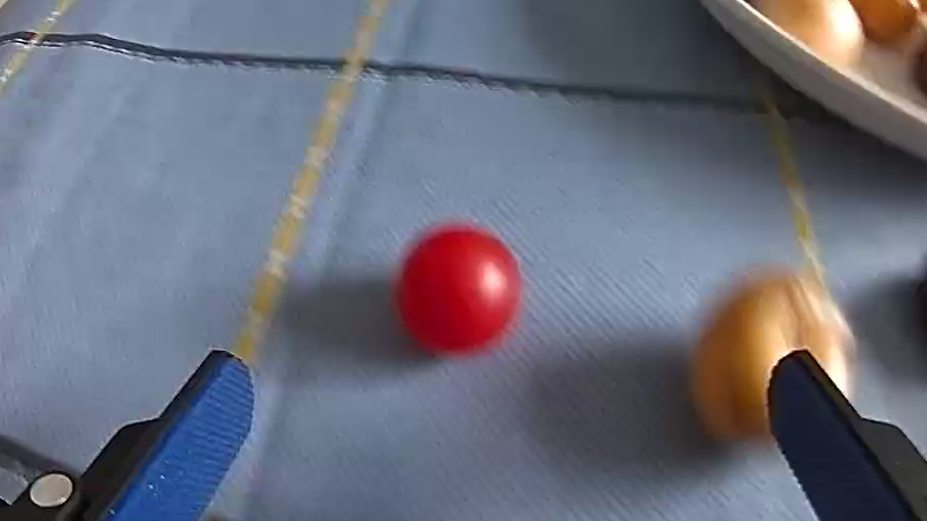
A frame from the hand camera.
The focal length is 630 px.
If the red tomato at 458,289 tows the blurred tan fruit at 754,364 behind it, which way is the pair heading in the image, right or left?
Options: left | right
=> left
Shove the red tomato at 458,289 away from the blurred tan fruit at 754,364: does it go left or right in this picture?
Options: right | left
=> left
